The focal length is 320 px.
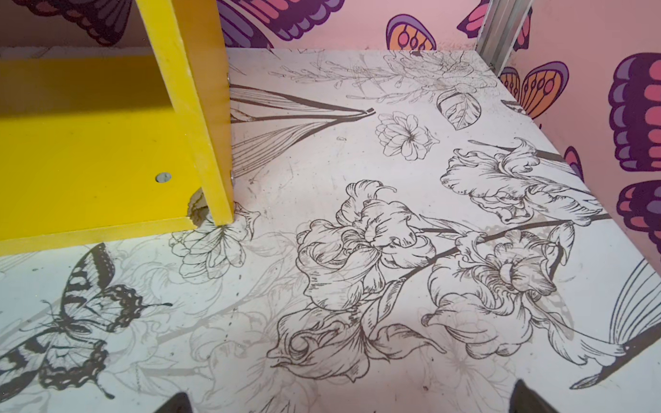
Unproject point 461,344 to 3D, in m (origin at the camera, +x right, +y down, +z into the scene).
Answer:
(0.073, 0.072, 0.171)

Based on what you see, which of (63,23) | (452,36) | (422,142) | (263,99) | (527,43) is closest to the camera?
(422,142)

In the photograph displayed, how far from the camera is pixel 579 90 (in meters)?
0.325

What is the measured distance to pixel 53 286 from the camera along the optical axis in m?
0.187

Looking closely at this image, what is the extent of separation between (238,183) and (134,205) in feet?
0.215

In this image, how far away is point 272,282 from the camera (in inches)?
7.58

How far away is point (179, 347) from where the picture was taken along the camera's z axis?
16.7 centimetres

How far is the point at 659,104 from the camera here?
0.249 m

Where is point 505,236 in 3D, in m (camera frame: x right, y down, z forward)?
(0.125, 0.020, 0.221)

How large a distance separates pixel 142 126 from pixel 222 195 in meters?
0.109

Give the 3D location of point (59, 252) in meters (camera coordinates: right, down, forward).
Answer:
(-0.159, 0.026, 0.201)

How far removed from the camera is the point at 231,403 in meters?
0.151

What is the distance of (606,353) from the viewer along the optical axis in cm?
16.9

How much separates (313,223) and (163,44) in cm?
12.3

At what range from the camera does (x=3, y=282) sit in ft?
0.617

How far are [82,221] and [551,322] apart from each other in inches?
11.26

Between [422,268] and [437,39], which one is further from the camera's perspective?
[437,39]

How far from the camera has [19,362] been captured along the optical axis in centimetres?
16.2

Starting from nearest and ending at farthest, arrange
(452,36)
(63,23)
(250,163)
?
(250,163), (63,23), (452,36)

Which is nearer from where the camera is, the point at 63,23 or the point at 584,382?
the point at 584,382

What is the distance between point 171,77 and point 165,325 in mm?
116

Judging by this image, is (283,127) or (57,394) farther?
(283,127)

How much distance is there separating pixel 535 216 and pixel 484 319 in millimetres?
100
